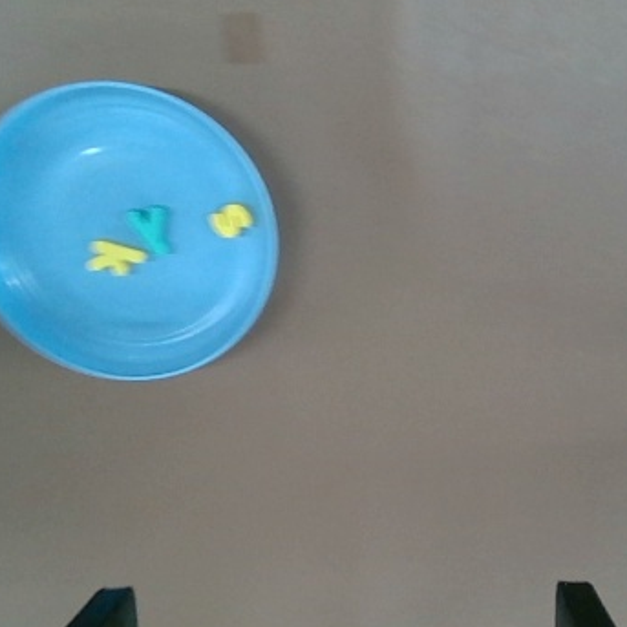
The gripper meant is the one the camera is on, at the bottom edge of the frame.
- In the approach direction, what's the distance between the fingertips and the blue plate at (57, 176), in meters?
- 0.31 meters
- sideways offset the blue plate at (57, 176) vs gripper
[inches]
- 8 inches to the left
